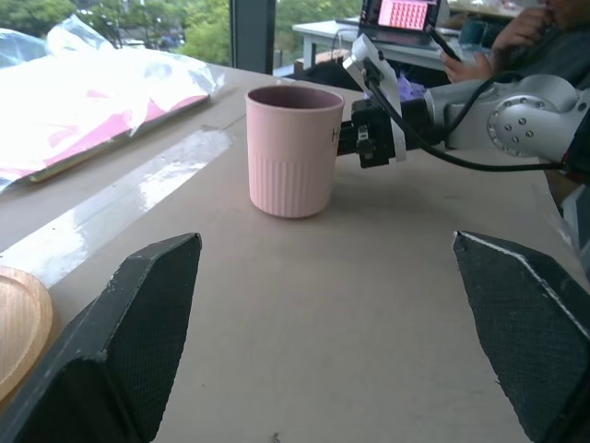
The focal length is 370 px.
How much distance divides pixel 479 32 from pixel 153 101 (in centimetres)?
111.4

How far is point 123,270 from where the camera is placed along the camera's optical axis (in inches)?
2.84

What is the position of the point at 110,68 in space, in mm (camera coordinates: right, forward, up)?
(-294, 563, 243)

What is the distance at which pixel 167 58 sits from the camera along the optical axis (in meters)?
0.612

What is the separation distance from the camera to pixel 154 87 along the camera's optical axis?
548 mm

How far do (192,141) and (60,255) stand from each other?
0.228m

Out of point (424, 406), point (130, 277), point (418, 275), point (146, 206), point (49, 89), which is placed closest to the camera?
point (130, 277)

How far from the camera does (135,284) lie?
0.067m

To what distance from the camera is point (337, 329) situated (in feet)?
0.777

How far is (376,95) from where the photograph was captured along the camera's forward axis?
298 mm

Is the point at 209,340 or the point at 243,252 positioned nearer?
the point at 209,340

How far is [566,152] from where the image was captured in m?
0.301

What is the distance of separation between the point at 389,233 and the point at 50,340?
263 millimetres

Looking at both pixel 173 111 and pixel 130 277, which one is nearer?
pixel 130 277

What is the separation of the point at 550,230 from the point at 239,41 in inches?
34.10

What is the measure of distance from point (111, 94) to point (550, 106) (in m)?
0.523

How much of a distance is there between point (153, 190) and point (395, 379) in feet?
0.907

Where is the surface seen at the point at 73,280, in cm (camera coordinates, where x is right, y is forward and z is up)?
(-15.7, 25.1, -4.0)

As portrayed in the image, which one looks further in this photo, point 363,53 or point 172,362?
point 363,53

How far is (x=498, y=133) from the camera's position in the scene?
319 mm

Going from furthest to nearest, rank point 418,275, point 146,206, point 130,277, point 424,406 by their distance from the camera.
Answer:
1. point 146,206
2. point 418,275
3. point 424,406
4. point 130,277

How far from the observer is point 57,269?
257mm

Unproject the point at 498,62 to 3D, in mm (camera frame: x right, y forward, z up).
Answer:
(521, 926, 416)
